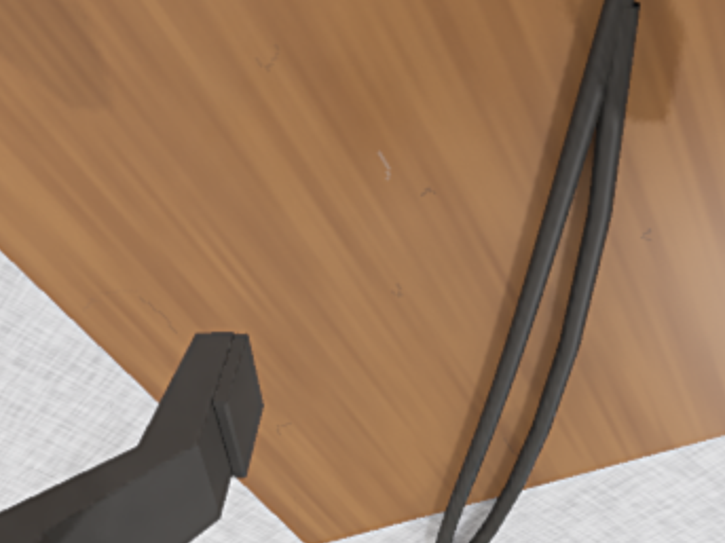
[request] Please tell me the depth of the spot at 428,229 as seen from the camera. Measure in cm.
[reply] 15.7 cm.
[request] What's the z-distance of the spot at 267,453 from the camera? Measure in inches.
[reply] 8.4 in.
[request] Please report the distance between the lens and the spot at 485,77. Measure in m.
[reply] 0.132 m.
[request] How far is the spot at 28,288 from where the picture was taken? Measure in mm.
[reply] 181 mm.
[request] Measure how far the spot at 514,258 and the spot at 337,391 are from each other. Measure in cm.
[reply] 6.7 cm.
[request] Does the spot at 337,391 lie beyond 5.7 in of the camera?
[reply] Yes.
